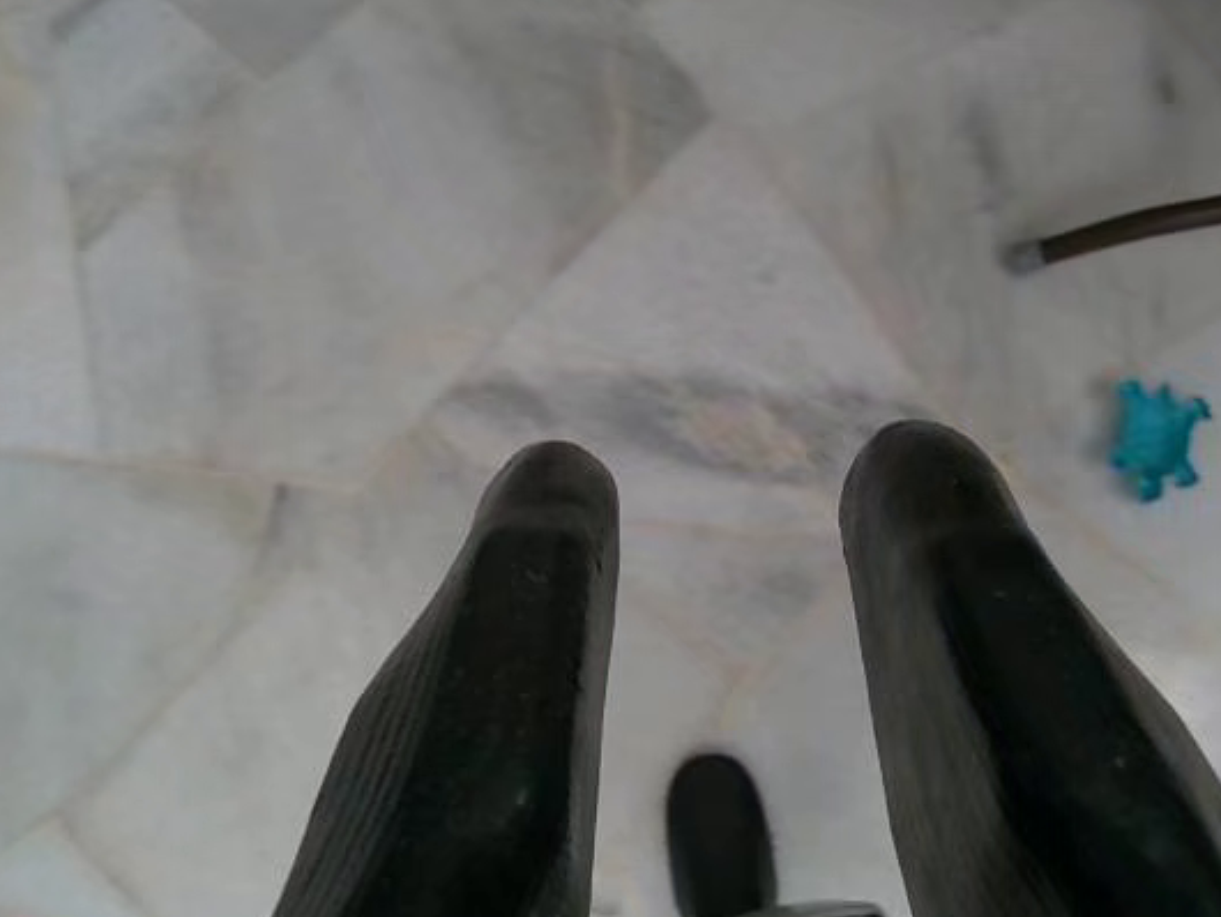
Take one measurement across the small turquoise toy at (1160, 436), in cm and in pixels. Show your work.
True size ≈ 8.7 cm
Edges: (1154, 497), (1166, 385)
Apparent size = √((1166 - 1154)² + (497 - 385)²) = 113 px
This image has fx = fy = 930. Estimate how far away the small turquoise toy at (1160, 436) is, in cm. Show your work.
Distance = focal length × true size / apparent size = 930 × 8.7 / 113 = 71.6 cm
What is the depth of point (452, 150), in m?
0.81
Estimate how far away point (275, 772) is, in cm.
65.9
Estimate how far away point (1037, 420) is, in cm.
71.1
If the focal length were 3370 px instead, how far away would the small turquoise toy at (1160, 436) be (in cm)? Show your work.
Distance = focal length × true size / apparent size = 3370 × 8.7 / 113 = 259.5 cm
